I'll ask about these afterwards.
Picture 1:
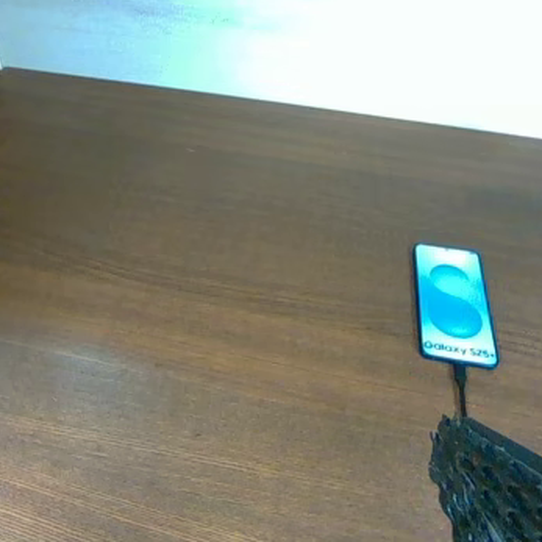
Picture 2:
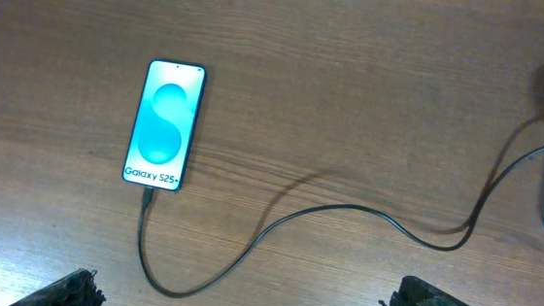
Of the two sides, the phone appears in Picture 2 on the left.
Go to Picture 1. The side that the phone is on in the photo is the right.
